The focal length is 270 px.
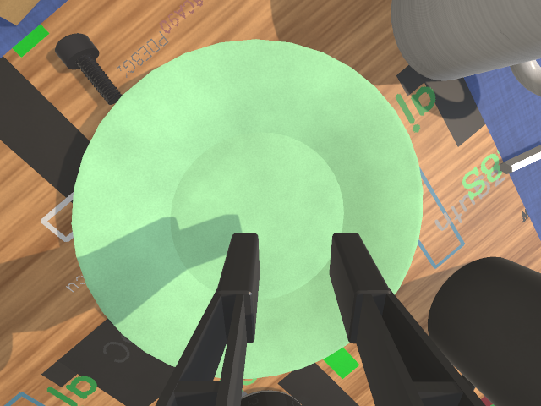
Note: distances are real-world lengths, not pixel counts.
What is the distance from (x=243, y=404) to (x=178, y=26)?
224 millimetres

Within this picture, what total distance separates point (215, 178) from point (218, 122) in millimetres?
29

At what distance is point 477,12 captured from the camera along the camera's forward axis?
0.107 metres

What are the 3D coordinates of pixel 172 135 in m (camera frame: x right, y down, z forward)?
(-0.047, -0.032, 0.132)

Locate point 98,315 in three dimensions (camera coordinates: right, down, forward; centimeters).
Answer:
(-9.9, 6.5, 15.7)

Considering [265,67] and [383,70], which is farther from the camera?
[383,70]

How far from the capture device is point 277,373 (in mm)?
161

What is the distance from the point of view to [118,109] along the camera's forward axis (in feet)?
0.376

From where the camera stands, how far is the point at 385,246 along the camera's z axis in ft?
0.535

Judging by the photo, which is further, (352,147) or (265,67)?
(352,147)

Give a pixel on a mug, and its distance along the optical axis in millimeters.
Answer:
(492, 329), 160 millimeters

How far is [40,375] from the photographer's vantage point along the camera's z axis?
159 millimetres

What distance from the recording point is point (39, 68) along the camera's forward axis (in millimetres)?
125

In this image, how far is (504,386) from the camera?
0.150 meters

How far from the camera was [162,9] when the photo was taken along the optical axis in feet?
0.422

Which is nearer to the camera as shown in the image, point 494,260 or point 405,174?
point 405,174

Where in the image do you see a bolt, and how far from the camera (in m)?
[84, 58], 0.119 m

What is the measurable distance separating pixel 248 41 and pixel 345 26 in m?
0.062

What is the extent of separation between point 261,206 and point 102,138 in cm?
8.3

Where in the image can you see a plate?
(243, 171)
